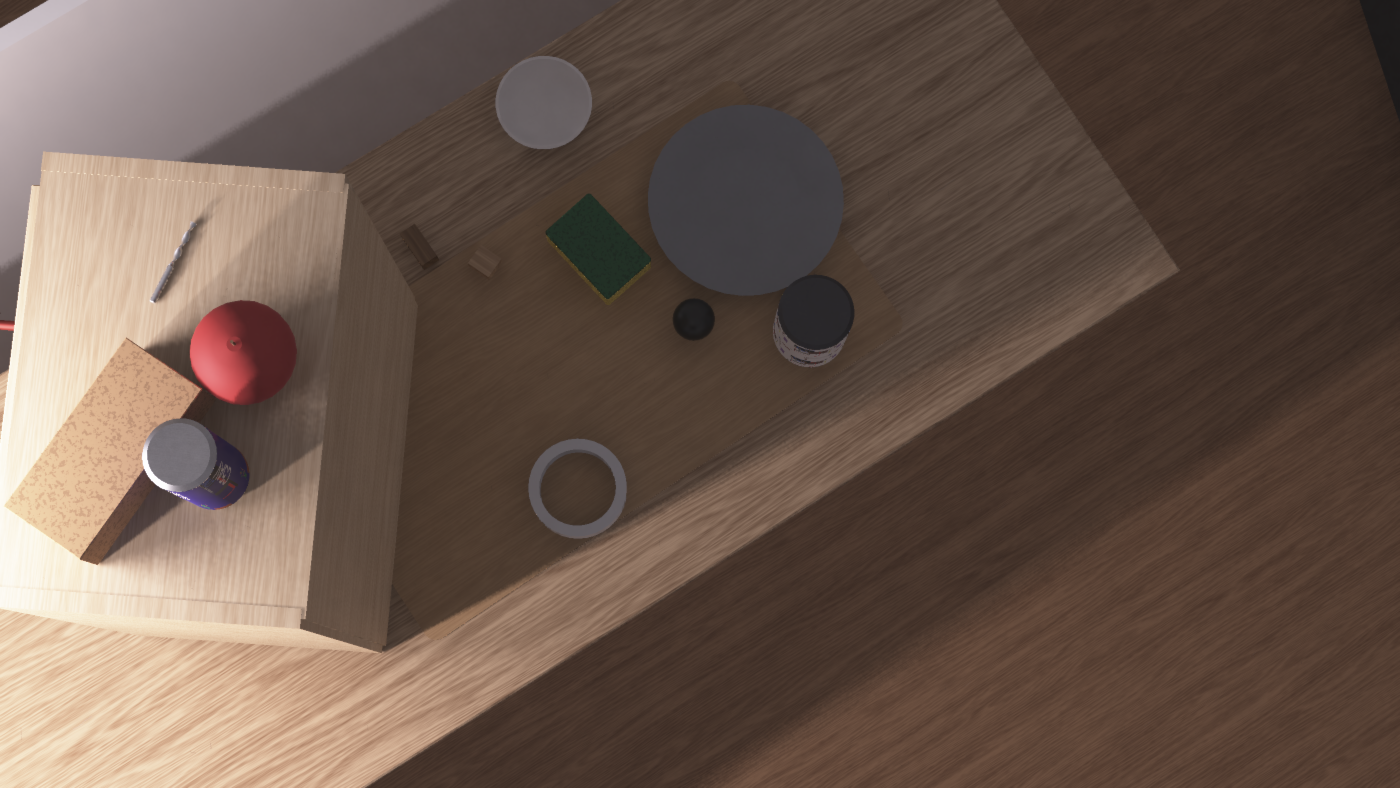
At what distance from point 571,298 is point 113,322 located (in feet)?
2.00

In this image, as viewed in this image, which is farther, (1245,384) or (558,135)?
(1245,384)

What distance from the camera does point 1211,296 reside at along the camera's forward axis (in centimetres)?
304.0

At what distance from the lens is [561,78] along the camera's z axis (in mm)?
2259

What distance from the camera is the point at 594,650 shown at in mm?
2951

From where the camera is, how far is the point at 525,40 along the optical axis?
2961mm

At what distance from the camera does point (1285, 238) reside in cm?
305.4

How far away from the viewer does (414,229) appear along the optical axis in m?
2.22

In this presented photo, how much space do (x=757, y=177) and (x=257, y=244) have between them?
0.67m

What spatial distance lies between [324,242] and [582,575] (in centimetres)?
57.8

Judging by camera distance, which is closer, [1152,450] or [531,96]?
[531,96]

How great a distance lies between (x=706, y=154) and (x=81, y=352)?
756 mm

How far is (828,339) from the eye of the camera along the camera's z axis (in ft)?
6.94

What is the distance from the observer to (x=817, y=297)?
212.2 centimetres

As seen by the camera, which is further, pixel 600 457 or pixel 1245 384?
pixel 1245 384

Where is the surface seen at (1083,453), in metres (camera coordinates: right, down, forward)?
(0.524, 0.081, 3.003)

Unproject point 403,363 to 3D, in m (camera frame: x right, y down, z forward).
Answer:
(-0.290, -0.030, 2.147)
